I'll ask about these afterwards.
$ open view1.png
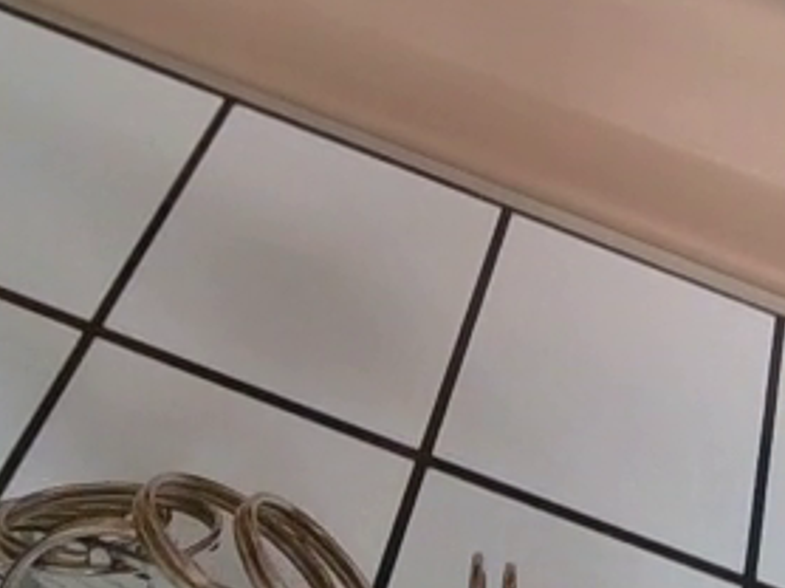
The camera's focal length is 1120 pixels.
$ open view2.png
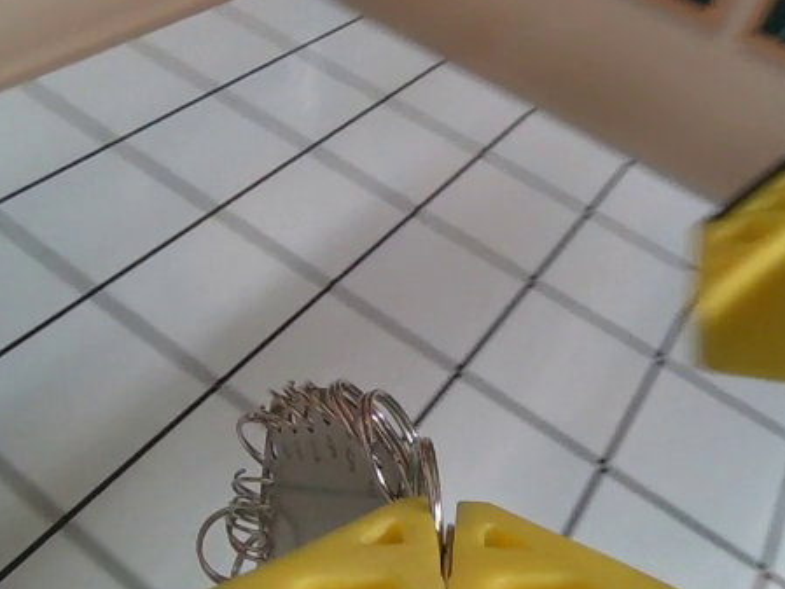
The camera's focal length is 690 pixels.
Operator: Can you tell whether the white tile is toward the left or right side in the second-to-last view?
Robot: right
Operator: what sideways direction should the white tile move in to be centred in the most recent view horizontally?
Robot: left
